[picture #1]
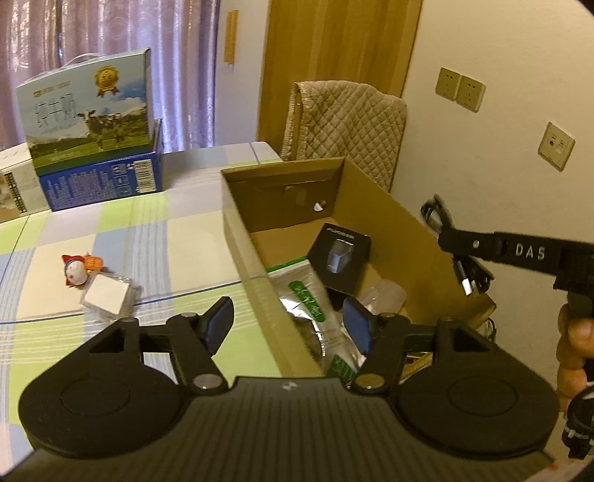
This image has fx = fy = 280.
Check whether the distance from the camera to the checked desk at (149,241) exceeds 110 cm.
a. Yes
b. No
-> b
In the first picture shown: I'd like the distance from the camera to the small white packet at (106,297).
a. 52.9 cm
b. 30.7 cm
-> b
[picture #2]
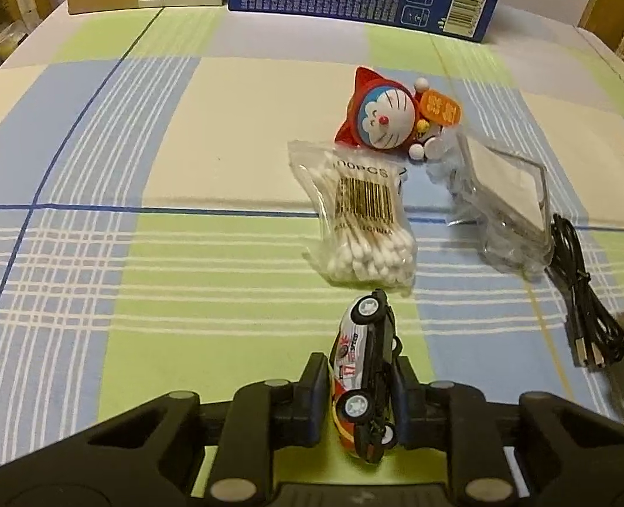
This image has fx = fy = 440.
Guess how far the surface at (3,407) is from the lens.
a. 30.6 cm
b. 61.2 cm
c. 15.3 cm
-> c
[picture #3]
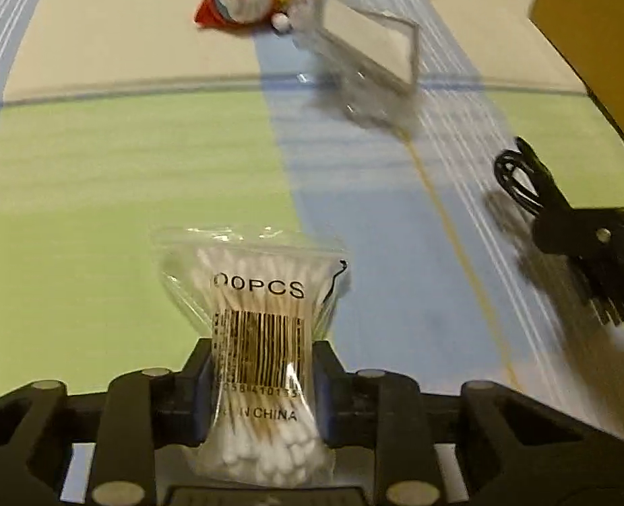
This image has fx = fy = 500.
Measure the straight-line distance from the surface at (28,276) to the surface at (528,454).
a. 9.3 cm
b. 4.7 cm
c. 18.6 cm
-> c
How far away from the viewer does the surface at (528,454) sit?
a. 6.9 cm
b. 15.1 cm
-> a
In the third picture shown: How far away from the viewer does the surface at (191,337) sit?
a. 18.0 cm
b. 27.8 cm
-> a
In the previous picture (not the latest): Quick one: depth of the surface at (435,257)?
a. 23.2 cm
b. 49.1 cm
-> a
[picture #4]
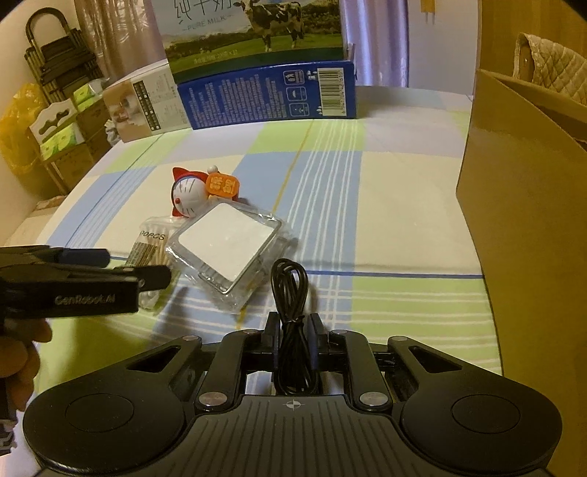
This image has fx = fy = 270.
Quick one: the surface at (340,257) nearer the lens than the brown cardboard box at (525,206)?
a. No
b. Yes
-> a
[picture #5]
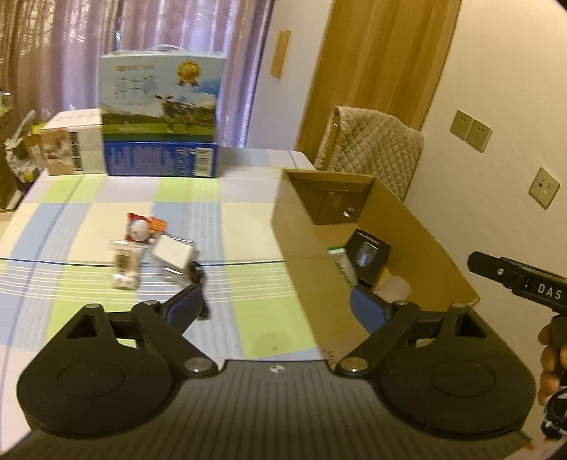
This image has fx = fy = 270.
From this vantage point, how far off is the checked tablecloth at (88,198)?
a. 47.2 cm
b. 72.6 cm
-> a
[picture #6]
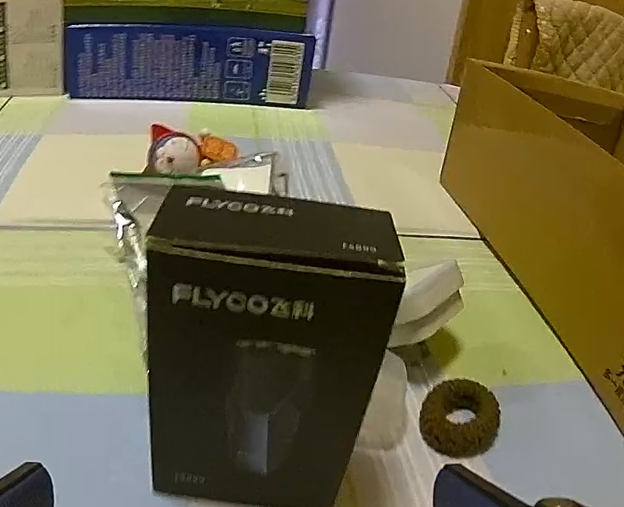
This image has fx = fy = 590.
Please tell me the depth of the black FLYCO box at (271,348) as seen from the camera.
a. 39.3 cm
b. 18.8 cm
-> b
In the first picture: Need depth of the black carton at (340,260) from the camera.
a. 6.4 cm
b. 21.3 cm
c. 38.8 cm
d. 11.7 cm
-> c
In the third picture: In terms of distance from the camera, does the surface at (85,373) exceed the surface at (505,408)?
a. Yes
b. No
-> a
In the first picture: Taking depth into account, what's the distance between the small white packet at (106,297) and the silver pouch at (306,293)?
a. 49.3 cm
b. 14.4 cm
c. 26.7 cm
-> c
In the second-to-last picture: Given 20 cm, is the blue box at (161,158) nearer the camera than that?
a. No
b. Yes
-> a
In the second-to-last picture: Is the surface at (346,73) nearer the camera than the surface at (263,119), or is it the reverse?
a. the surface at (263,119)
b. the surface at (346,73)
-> b
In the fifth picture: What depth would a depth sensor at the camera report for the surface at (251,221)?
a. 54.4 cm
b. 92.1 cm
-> a
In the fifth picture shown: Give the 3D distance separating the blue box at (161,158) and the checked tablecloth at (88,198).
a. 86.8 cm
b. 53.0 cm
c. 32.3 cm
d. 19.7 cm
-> d
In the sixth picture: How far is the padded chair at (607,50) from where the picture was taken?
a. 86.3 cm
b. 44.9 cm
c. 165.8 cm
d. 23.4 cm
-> a
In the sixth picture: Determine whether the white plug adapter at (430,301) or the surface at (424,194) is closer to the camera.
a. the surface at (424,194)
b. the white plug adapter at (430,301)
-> b
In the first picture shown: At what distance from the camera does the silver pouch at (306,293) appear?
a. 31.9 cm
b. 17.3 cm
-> a
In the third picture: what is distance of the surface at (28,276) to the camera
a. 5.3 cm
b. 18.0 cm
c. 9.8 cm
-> b
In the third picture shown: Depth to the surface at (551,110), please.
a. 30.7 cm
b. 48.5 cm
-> a
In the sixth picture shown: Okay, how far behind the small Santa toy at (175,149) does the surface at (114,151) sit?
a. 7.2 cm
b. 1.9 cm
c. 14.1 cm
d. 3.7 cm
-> a
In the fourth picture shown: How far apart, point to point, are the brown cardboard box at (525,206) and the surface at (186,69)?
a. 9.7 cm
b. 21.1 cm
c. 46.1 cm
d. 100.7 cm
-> c
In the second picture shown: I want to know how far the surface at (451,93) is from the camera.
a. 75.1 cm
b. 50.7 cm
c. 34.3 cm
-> c
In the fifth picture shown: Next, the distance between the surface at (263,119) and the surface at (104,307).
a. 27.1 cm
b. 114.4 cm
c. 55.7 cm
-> b
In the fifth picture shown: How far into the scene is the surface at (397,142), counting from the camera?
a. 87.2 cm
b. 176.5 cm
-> a
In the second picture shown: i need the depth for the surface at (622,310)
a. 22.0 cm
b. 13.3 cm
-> a
